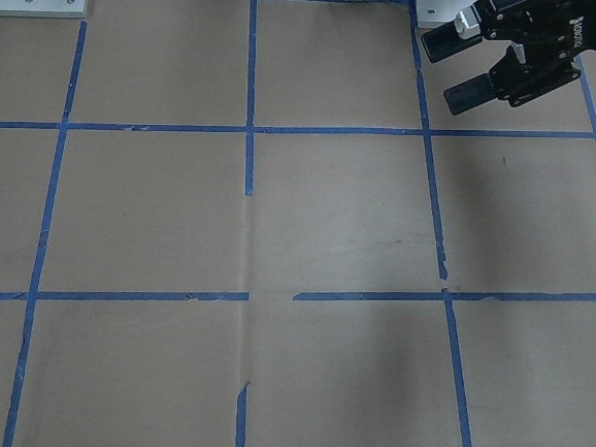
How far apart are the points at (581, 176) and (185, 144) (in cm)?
52.9
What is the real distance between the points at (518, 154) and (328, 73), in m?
0.287
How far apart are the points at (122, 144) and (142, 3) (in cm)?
25.5
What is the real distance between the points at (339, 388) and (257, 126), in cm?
36.7
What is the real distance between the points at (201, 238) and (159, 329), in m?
0.124
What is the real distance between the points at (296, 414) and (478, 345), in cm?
22.6
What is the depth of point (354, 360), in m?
0.822
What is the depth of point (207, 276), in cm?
86.3
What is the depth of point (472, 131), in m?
0.988
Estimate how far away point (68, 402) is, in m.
0.784
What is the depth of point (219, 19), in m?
1.061
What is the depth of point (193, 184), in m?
0.930
